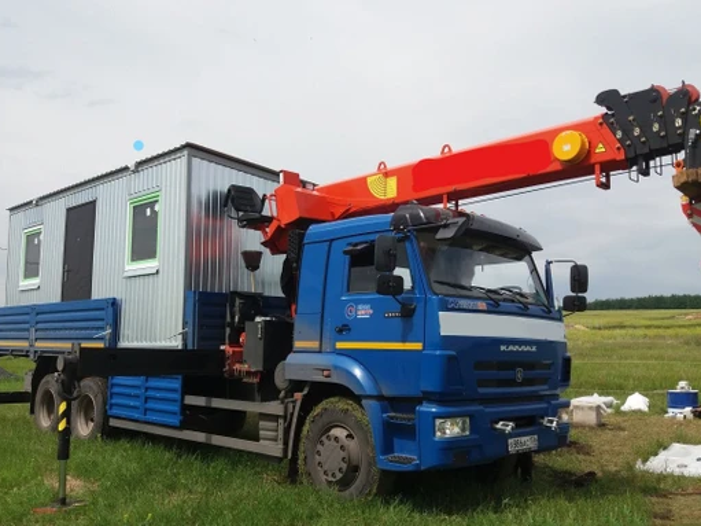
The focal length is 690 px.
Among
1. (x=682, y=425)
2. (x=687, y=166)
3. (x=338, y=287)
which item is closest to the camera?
(x=687, y=166)

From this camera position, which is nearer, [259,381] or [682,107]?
[682,107]

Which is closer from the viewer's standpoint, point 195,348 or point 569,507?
point 569,507

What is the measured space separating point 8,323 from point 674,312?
7918 centimetres

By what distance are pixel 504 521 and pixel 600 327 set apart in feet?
195

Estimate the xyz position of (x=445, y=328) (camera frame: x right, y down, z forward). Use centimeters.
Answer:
(78, 55, 574)

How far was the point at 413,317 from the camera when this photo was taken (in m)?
5.90

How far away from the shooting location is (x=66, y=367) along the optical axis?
6.71 m

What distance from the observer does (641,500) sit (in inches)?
254

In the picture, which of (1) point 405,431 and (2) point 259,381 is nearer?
(1) point 405,431

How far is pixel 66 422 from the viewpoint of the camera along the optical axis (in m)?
6.46

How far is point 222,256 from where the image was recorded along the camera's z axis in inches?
343

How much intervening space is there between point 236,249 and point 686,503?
5732 mm

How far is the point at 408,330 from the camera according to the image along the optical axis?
5.92 metres

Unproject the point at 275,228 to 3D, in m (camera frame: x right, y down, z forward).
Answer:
(-0.88, -0.40, 8.00)

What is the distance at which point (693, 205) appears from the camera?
5864 millimetres

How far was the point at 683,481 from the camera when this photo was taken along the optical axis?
7425 mm

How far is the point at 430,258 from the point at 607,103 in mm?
2078

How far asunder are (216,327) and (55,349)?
10.8 ft

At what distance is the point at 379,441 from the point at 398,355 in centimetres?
75

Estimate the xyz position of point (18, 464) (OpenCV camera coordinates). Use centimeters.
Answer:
(-369, 224, 763)

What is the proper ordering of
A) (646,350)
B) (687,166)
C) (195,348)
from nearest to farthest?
(687,166) → (195,348) → (646,350)

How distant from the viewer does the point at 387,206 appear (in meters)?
7.52
